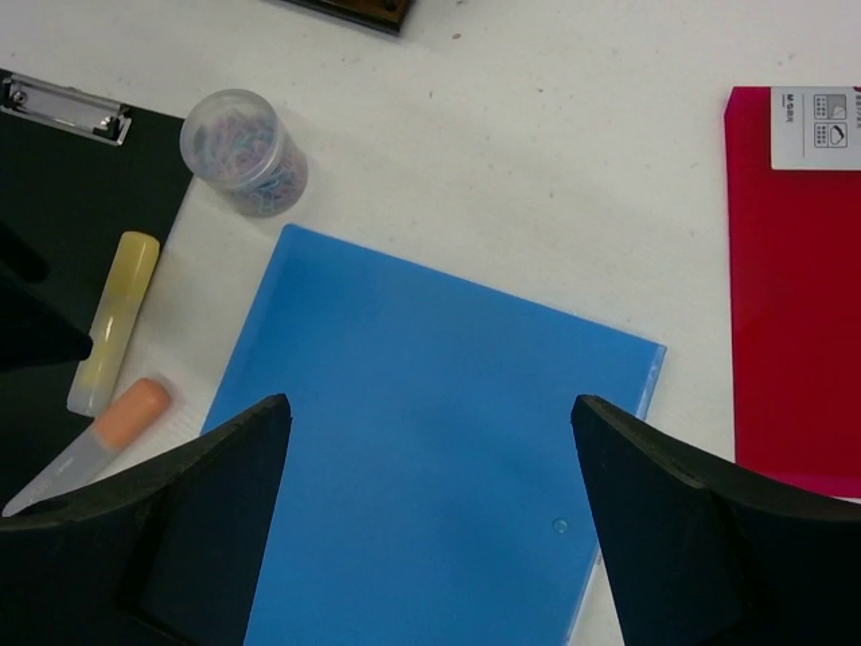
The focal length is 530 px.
To reach the highlighter seen at (139, 407), does the blue folder seen at (432, 521) need to go left or right, judging by the image?
a. right
b. left
b.
Taking the blue folder seen at (432, 521) as the starting point, is the highlighter seen at (139, 407) up or down in the frame?
a. down
b. up
b.
Does a forward translation of 8 inches leave the gripper's fingertips short of the point level with the highlighter seen at (139, 407)?
a. No
b. Yes
a.
